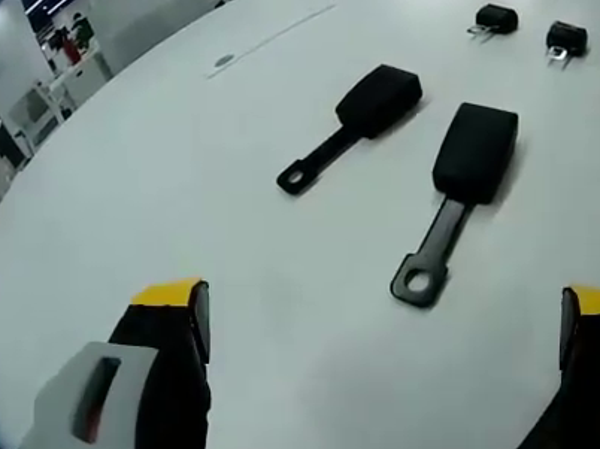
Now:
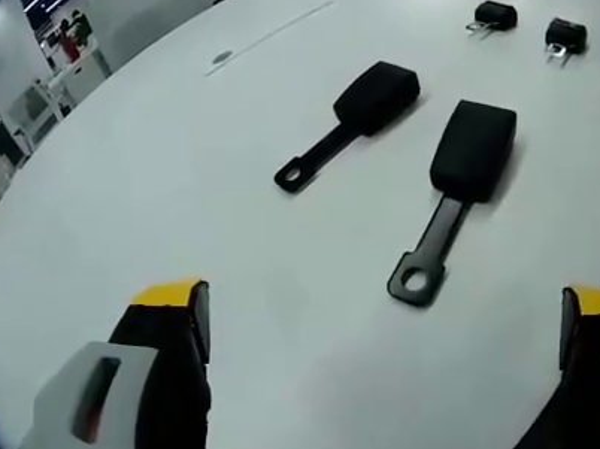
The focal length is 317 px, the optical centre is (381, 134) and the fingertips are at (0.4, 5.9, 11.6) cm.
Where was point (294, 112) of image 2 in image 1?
[296, 114]
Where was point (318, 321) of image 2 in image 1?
[315, 324]
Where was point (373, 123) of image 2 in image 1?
[375, 125]
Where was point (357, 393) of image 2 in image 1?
[351, 393]
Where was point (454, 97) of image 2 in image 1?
[456, 100]
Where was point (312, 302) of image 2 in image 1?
[309, 305]
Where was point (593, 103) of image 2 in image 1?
[590, 109]
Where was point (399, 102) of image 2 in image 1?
[401, 105]
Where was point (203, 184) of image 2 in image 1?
[204, 189]
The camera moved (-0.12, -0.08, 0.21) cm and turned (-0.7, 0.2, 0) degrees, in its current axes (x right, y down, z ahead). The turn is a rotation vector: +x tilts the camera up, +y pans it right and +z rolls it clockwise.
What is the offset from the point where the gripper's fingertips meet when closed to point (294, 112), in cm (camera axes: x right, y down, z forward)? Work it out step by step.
Same point in image 1: (296, 114)
Lens distortion: small
With the camera's turn undone = (296, 114) rotated by (0.7, -0.2, 0) degrees = (295, 110)
Shift in y = 110 - 112 = -2 px, too small to triangulate
Estimated depth ≈ 32.1 cm
Right of the camera ≈ -9.0 cm
Down from the camera ≈ -2.3 cm
Offset = (right, down, depth) - fingertips = (-9.0, -2.3, 32.1) - (0.4, 5.9, 11.6) = (-9.4, -8.2, 20.5) cm
Between the fingers? no
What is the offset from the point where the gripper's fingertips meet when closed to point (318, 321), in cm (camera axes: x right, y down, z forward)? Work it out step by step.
Same point in image 1: (315, 324)
Lens distortion: too large to triangulate
Estimated depth ≈ 16.6 cm
Right of the camera ≈ -3.8 cm
Down from the camera ≈ 11.4 cm
Offset = (right, down, depth) - fingertips = (-3.8, 11.4, 16.6) - (0.4, 5.9, 11.6) = (-4.2, 5.5, 5.0) cm
Between the fingers? no
